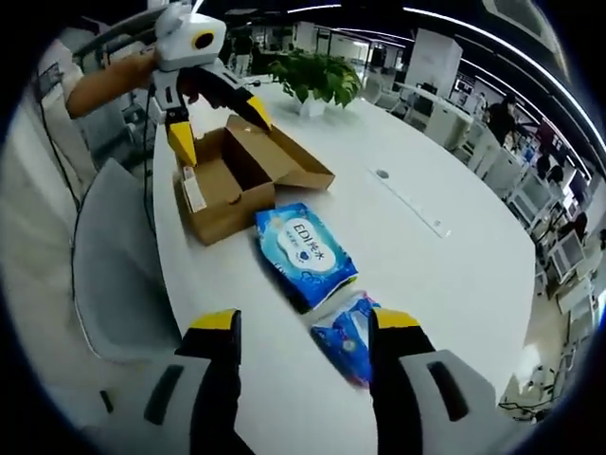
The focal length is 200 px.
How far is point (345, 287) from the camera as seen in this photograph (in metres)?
0.323

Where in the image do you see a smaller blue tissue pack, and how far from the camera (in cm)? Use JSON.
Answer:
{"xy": [350, 336], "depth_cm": 22.2}

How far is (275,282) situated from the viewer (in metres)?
0.319

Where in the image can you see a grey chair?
[109, 275]

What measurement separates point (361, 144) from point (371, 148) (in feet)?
0.128

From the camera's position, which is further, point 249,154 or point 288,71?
point 288,71

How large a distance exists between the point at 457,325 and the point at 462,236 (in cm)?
25.5

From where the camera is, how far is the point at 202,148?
47.4cm

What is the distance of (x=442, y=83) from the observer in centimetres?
312.5

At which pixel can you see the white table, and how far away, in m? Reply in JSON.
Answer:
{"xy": [445, 256], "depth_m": 0.375}

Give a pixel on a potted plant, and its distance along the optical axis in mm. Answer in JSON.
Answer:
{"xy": [317, 81], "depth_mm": 599}

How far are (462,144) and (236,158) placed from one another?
3.015 m

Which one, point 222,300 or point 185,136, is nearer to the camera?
point 185,136

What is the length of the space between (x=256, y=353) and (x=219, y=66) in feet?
1.310

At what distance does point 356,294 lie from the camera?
0.918 feet

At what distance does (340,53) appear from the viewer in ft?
14.516

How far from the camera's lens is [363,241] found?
0.386 m

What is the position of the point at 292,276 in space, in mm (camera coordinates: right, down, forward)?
(-18, 76, 282)

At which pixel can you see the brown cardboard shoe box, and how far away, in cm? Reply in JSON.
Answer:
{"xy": [241, 180], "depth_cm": 46.4}

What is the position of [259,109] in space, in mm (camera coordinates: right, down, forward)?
(-55, -141, 213)

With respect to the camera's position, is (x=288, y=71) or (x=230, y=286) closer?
(x=230, y=286)

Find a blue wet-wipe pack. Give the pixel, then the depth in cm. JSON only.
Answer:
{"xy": [305, 251], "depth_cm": 31.3}

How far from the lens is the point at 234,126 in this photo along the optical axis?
492 mm
